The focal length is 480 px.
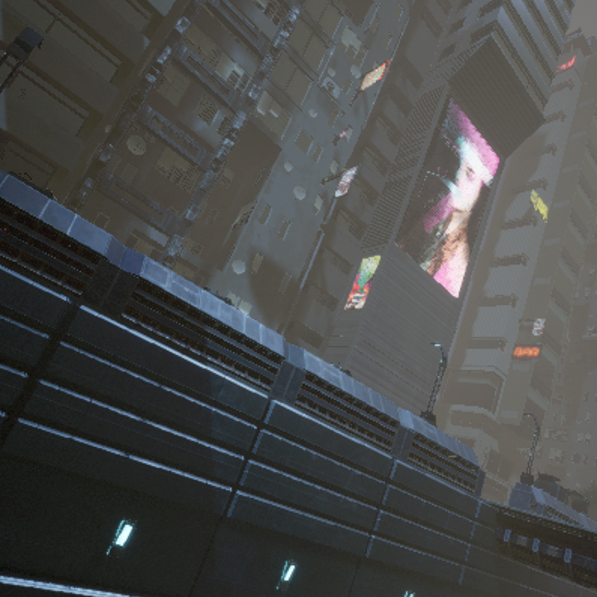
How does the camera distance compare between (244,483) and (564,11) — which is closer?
(244,483)

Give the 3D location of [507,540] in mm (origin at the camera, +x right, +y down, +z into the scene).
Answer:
(9262, 10738, 19784)

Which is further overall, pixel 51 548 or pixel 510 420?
pixel 510 420

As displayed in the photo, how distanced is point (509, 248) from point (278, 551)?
5809 centimetres

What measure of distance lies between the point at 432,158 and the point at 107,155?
43920 millimetres

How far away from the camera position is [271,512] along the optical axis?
46.2ft

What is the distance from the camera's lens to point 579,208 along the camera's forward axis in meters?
64.6

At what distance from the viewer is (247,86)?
30041 mm

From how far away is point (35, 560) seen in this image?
1079cm

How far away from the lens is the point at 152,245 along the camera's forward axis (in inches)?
1053

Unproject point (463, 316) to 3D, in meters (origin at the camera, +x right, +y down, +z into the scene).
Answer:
(22.17, 2.62, 62.69)

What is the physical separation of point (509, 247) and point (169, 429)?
6021 cm

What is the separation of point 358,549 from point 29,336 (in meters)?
12.2

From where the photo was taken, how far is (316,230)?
106 feet

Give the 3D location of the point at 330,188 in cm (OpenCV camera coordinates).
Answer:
(225, -721, 3311)

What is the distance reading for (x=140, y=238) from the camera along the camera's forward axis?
26394 mm

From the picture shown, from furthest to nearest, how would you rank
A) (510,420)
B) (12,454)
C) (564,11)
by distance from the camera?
(510,420), (564,11), (12,454)

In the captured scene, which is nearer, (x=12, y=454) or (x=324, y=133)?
(x=12, y=454)

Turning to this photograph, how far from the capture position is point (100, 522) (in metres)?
11.6

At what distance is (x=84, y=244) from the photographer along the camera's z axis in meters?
12.4

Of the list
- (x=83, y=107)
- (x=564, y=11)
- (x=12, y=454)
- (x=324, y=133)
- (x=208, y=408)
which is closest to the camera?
(x=12, y=454)

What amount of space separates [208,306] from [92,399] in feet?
13.5

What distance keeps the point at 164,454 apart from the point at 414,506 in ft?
33.7
